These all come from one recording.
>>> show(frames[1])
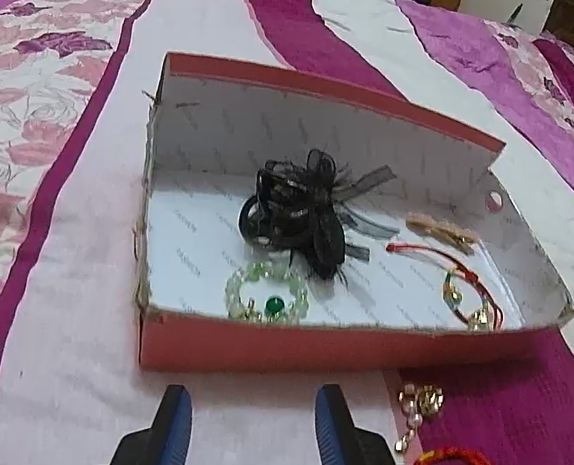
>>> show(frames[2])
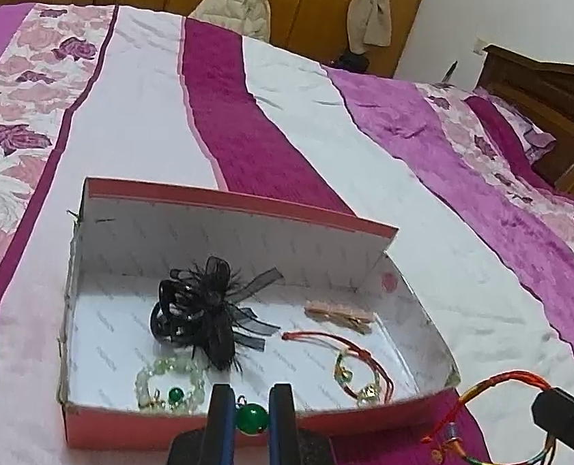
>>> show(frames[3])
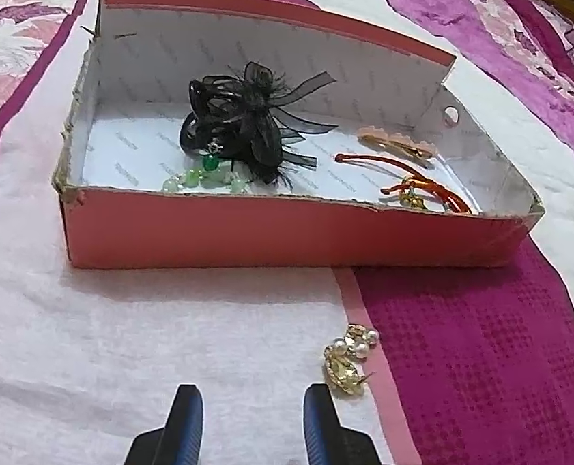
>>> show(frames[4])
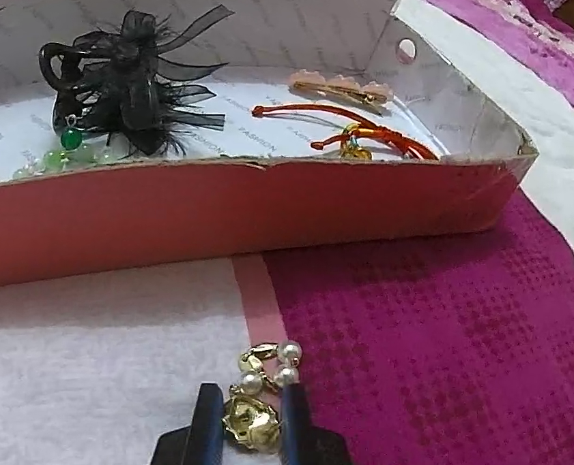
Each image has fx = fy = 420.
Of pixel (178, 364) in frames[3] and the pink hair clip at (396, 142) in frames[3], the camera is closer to pixel (178, 364) in frames[3].
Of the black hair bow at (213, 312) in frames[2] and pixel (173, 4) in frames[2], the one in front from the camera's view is the black hair bow at (213, 312) in frames[2].
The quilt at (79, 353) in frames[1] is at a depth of 16.8 cm.
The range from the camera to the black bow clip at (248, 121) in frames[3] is 22.9 cm.
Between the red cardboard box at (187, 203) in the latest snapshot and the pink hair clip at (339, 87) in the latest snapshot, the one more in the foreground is the red cardboard box.
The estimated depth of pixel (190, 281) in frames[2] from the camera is 28.3 cm.
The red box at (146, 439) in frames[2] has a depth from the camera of 19.7 cm.
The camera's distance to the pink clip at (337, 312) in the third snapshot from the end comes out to 36.3 cm.
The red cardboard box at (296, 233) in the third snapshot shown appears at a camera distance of 18.1 cm.
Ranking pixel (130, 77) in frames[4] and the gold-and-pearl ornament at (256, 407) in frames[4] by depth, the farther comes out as pixel (130, 77) in frames[4].
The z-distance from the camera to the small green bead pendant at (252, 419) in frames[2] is 11.2 cm.
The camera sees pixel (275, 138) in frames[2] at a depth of 75.9 cm.
